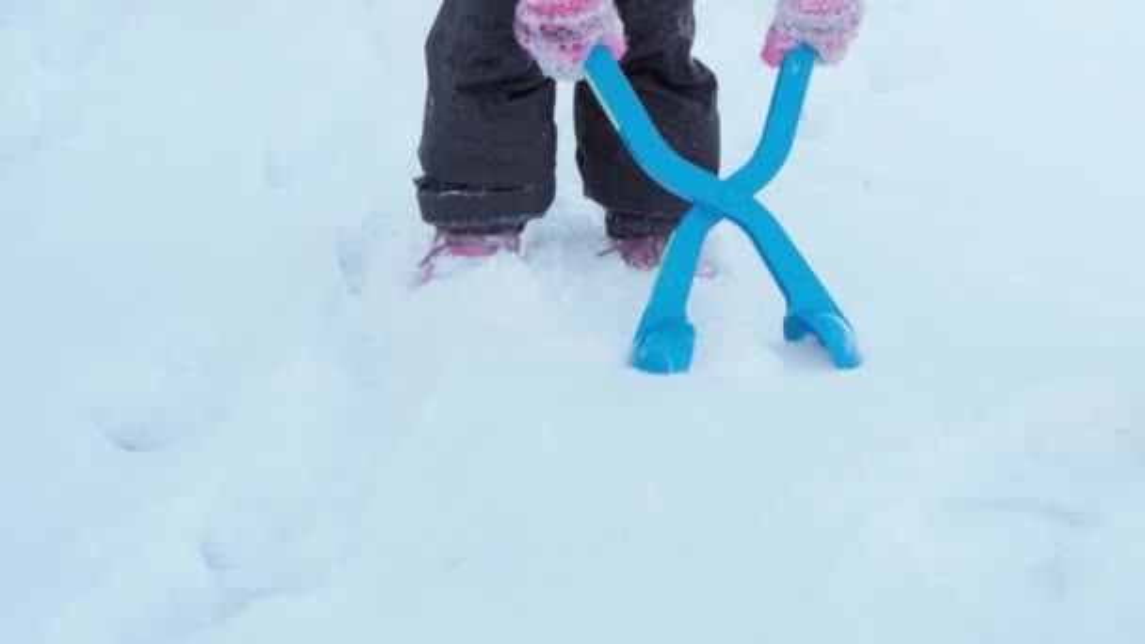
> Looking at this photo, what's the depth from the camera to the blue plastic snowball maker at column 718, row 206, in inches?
The range from the camera to the blue plastic snowball maker at column 718, row 206 is 65.6 in.
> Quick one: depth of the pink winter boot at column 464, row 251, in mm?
The pink winter boot at column 464, row 251 appears at a camera distance of 1794 mm.
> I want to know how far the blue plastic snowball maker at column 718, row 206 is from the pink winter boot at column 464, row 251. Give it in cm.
The straight-line distance between the blue plastic snowball maker at column 718, row 206 and the pink winter boot at column 464, row 251 is 25.0 cm.
